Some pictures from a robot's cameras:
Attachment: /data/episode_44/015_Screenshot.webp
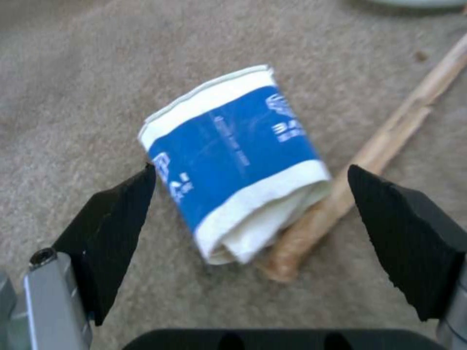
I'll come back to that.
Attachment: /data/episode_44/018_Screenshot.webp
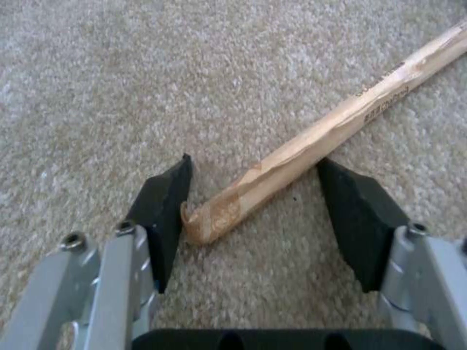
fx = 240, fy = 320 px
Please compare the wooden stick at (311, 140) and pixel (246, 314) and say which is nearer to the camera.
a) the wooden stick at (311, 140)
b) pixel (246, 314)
b) pixel (246, 314)
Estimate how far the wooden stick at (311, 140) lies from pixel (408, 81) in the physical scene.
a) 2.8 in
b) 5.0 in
a) 2.8 in
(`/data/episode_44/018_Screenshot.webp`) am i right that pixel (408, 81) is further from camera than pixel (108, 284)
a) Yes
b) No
a) Yes
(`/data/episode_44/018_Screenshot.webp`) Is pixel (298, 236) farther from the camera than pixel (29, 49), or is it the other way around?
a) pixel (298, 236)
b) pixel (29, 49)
b) pixel (29, 49)
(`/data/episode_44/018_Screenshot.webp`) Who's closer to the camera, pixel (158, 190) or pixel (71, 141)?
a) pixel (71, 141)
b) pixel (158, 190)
b) pixel (158, 190)
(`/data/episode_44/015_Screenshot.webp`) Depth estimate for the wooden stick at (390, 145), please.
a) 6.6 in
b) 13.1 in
a) 6.6 in
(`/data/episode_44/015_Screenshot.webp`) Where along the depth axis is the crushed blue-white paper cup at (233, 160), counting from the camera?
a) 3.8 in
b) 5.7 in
b) 5.7 in
